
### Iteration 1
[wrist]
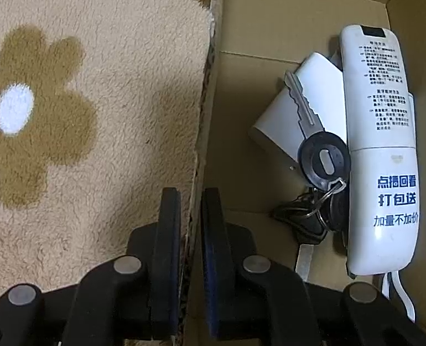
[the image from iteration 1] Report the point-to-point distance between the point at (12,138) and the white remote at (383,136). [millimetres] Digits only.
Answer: 224

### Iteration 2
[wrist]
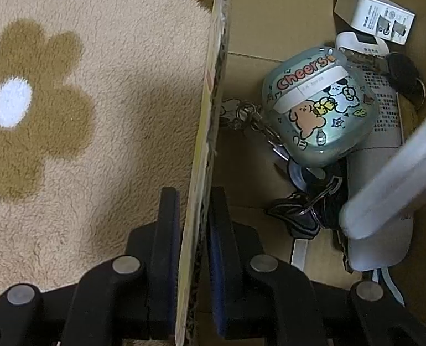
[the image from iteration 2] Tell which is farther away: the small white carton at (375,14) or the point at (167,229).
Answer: small white carton at (375,14)
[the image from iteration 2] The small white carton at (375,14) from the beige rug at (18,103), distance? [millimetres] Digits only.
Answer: 242
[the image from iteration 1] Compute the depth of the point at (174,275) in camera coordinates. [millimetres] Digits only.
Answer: 82
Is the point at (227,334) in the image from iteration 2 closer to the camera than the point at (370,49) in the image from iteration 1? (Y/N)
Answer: Y.
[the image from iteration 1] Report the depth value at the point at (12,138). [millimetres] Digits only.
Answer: 196
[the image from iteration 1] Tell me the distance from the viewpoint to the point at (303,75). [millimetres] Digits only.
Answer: 186
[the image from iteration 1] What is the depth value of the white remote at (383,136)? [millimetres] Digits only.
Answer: 165
